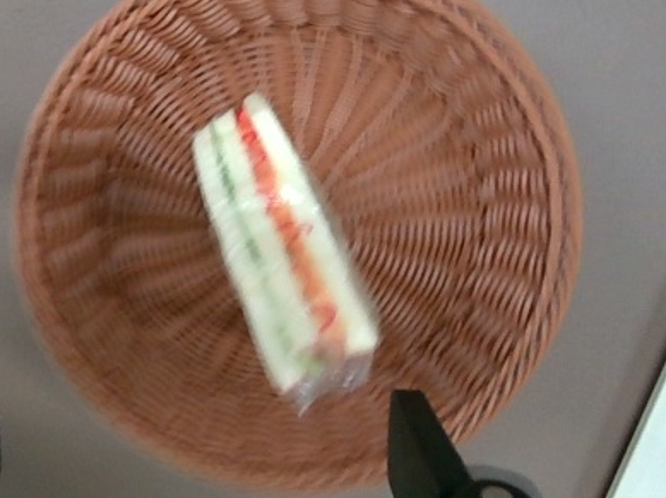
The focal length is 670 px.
If the robot grabbed at the view's centre and missed the basket at <449, 59>, which way should the next attempt move, right or left?
right
Scanned at equal distance, which of the sandwich or the basket at <449, 59> would fill fewer pixels of a time-of-flight sensor's image?
the sandwich
